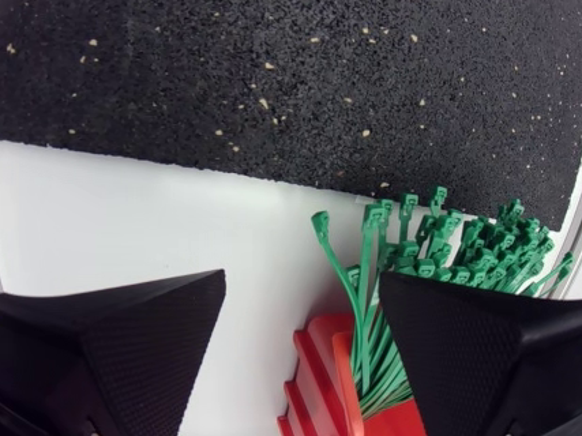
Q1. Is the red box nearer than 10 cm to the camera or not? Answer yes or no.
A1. no

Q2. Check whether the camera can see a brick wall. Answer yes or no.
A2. no

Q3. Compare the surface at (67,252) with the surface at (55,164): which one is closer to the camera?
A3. surface at (55,164)

